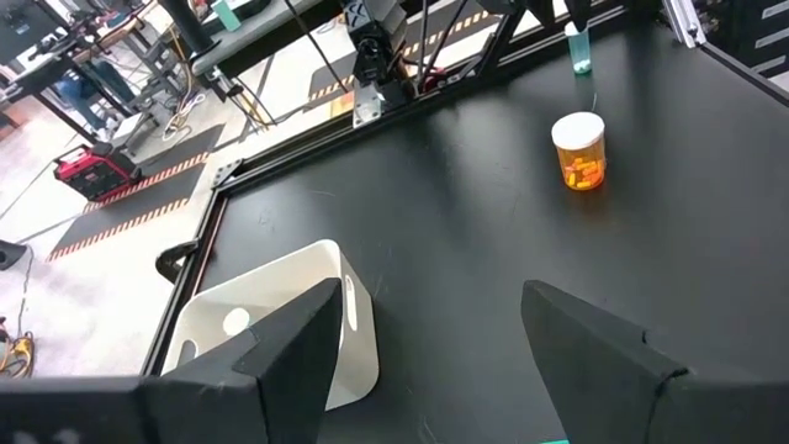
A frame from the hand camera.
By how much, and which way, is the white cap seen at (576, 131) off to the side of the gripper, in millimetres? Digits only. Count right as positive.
+156

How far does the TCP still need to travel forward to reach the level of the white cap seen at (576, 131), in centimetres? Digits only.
28.5

